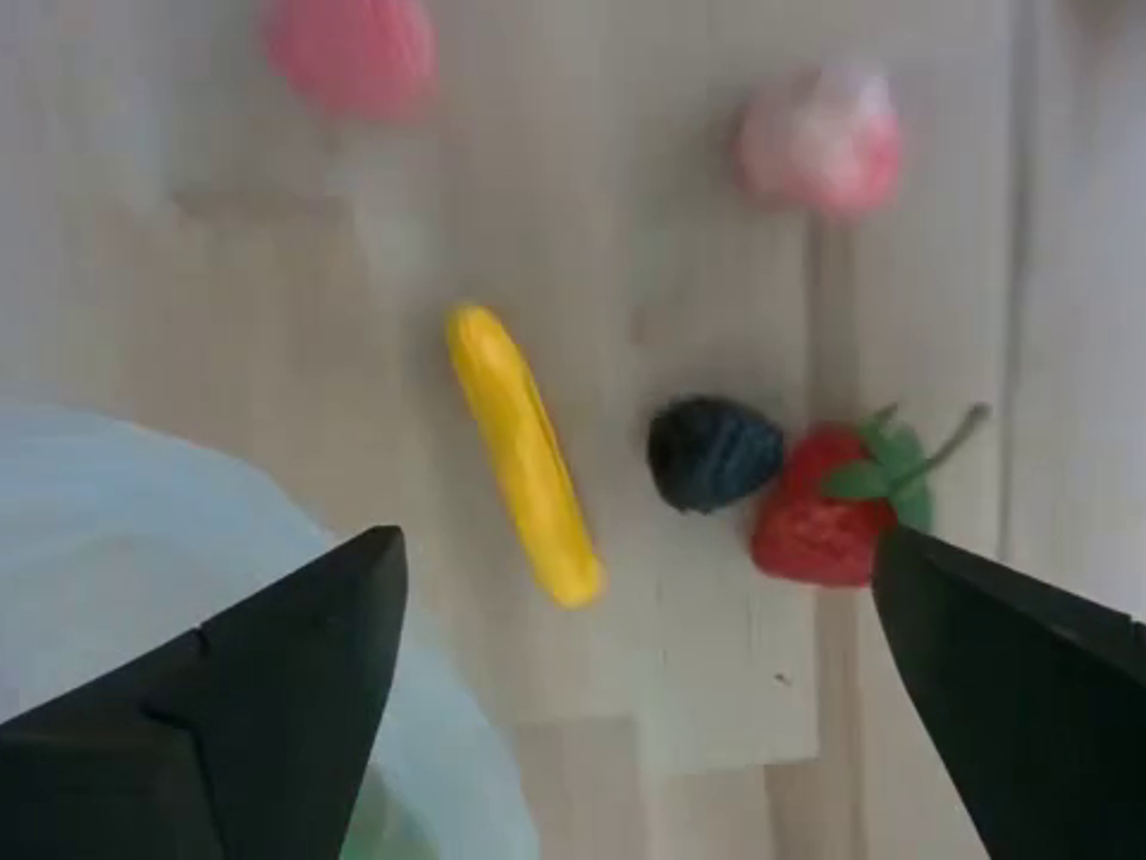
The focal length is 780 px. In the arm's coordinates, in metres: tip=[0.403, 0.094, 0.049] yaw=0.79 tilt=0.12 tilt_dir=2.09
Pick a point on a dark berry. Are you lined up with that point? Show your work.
Dark berry: pixel (717, 455)
Where the gripper would land: (629, 444)
Gap right in the picture ~ 0.017 m
Gap up in the picture ~ 0.000 m
Picture right, in the arm's axes = (cos(yaw), sin(yaw)) = (cos(0.79), sin(0.79)) = (0.704, 0.710)
Picture up, in the arm's axes = (-sin(yaw), cos(yaw)) = (-0.710, 0.704)
Move = gap right * picture right + gap up * picture up = 0.017 * (0.704, 0.710) + 0.000 * (-0.710, 0.704) = (0.012, 0.012) m
Target = tip + move = (0.403, 0.094) + (0.012, 0.012) = (0.415, 0.106) m
Distance to move = sqrt(0.012**2 + 0.012**2) = 0.017 m
Lined up (within 0.02 m)? 0.017 < 0.02, so yes
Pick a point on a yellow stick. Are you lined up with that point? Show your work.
Yellow stick: pixel (524, 486)
Where the gripper would land: (629, 444)
Gap right in the picture ~ -0.023 m
Gap up in the picture ~ -0.008 m
Picture right, in the arm's axes = (cos(yaw), sin(yaw)) = (cos(0.79), sin(0.79)) = (0.704, 0.710)
Picture up, in the arm's axes = (-sin(yaw), cos(yaw)) = (-0.710, 0.704)
Move = gap right * picture right + gap up * picture up = -0.023 * (0.704, 0.710) + (-0.008) * (-0.710, 0.704) = (-0.011, -0.022) m
Target = tip + move = (0.403, 0.094) + (-0.011, -0.022) = (0.392, 0.072) m
Distance to move = sqrt((-0.011)**2 + (-0.022)**2) = 0.025 m
Lined up (within 0.02 m)? 0.025 >= 0.02, so no
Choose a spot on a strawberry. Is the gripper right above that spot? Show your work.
Strawberry: pixel (832, 507)
Where the gripper would land: (629, 444)
Gap right in the picture ~ 0.042 m
Gap up in the picture ~ -0.011 m
Picture right, in the arm's axes = (cos(yaw), sin(yaw)) = (cos(0.79), sin(0.79)) = (0.704, 0.710)
Picture up, in the arm's axes = (-sin(yaw), cos(yaw)) = (-0.710, 0.704)
Move = gap right * picture right + gap up * picture up = 0.042 * (0.704, 0.710) + (-0.011) * (-0.710, 0.704) = (0.037, 0.022) m
Target = tip + move = (0.403, 0.094) + (0.037, 0.022) = (0.440, 0.116) m
Distance to move = sqrt(0.037**2 + 0.022**2) = 0.043 m
Lined up (within 0.02 m)? 0.043 >= 0.02, so no
